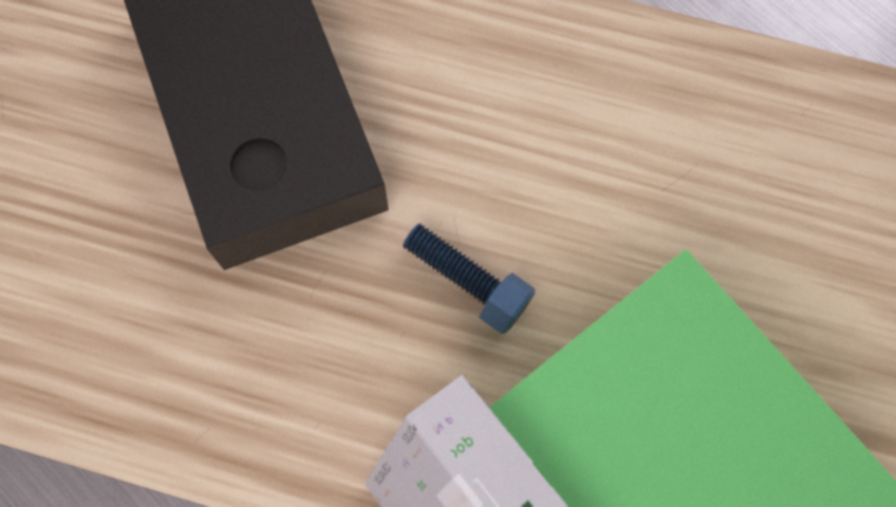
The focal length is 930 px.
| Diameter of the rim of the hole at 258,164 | 2.1 centimetres |
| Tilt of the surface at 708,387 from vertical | 90 degrees |
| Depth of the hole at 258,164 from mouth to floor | 0.4 centimetres |
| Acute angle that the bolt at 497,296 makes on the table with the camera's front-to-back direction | 55 degrees |
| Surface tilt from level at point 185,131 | 0 degrees |
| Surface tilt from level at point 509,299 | 0 degrees |
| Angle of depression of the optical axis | 73 degrees |
